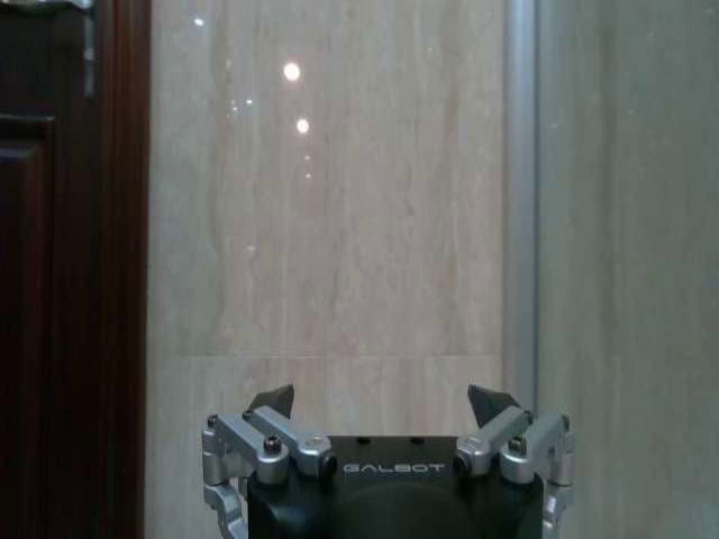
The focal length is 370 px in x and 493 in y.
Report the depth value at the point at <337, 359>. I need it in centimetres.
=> 51 centimetres
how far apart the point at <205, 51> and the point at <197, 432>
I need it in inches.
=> 15 inches
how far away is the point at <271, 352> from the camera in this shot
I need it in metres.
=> 0.50 metres
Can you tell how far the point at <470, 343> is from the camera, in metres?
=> 0.54 metres
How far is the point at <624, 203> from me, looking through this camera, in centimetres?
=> 55 centimetres
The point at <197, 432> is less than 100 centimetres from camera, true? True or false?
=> true
